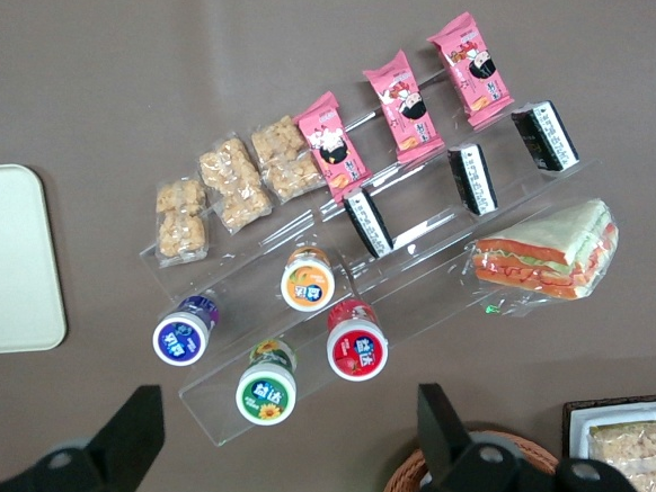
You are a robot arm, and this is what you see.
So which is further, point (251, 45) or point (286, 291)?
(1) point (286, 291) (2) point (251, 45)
2
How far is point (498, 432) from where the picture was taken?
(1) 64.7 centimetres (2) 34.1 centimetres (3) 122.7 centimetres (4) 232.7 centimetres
1
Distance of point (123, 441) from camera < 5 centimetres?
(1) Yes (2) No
2
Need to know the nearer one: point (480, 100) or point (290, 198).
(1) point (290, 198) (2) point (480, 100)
2
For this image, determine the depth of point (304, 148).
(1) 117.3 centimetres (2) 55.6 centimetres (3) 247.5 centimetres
2
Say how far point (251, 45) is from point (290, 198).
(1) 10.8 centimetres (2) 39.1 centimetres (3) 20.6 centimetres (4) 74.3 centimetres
3
